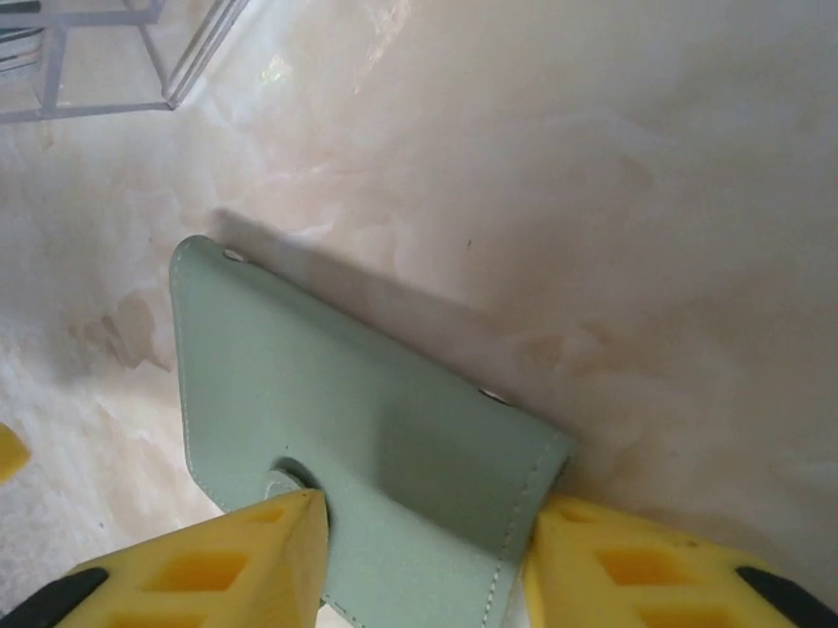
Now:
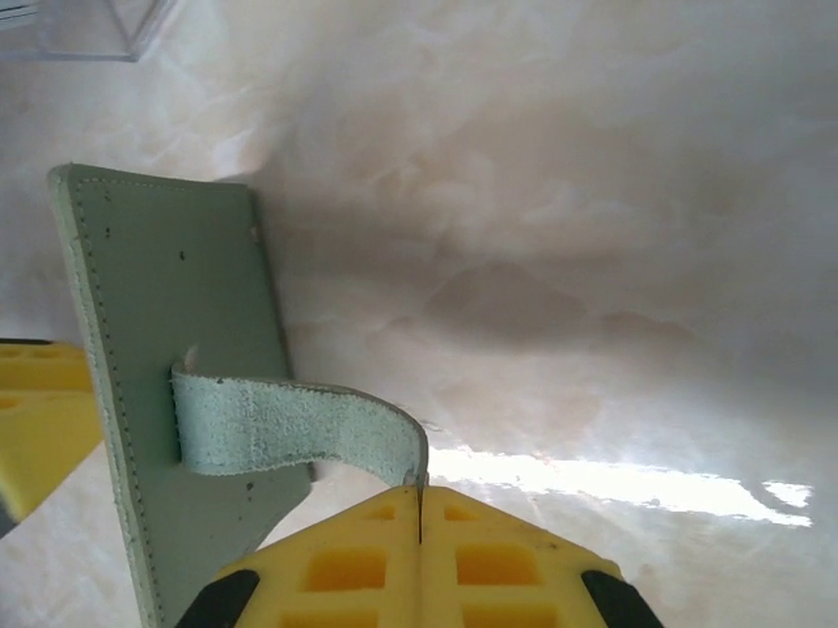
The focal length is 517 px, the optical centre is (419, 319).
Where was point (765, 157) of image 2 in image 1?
out of view
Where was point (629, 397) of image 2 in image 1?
out of view
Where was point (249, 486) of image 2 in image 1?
out of view
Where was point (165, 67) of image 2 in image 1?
[210, 119]
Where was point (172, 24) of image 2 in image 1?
[219, 63]
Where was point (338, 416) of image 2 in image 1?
out of view
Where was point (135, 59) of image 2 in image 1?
[173, 106]
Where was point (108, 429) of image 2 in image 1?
moved
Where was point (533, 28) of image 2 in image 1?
out of view
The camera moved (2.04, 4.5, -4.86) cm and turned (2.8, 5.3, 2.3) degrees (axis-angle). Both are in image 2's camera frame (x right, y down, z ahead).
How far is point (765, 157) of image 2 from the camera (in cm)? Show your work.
Same point in image 1: out of view, so can't triangulate
Depth by eye ≈ 9.9 cm
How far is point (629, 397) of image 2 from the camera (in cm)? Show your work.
Same point in image 1: out of view, so can't triangulate
Depth by eye ≈ 12.1 cm
